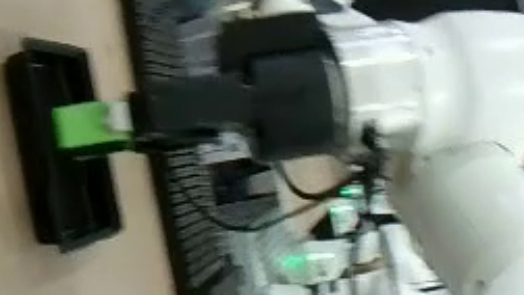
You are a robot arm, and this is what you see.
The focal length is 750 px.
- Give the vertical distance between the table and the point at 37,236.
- It's 0.0 cm up.
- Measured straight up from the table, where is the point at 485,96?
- It's 37.7 cm up.
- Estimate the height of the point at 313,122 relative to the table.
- Its height is 27.0 cm.
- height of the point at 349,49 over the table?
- Its height is 29.9 cm.
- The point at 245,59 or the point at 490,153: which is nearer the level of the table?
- It's the point at 245,59.
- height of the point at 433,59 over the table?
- It's 34.8 cm up.
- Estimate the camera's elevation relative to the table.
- It's 32.1 cm up.
